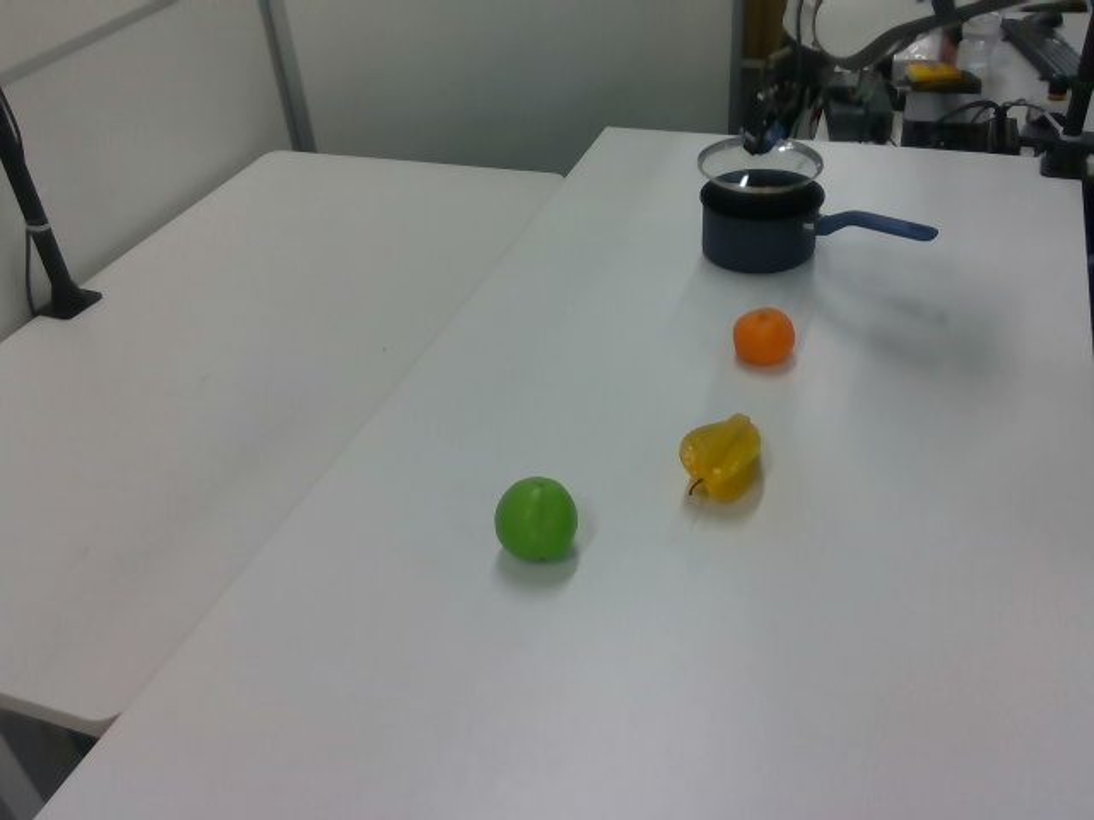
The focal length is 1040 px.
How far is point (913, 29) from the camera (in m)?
1.054
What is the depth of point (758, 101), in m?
1.306
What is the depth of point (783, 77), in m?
1.296
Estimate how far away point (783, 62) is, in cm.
128.6
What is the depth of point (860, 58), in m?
1.106
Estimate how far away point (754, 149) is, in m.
1.388
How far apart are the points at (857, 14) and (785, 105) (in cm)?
25.5
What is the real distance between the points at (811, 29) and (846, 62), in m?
0.133
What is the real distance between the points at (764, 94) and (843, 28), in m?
0.219
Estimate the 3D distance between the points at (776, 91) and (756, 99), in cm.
3.0
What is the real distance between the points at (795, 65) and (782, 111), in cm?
7.1
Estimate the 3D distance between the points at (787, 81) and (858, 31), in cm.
21.5
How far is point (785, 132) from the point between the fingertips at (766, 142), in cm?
3.2
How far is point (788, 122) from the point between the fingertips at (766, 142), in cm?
3.9
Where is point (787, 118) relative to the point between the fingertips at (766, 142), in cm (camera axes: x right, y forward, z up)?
2.6, -0.6, 3.1
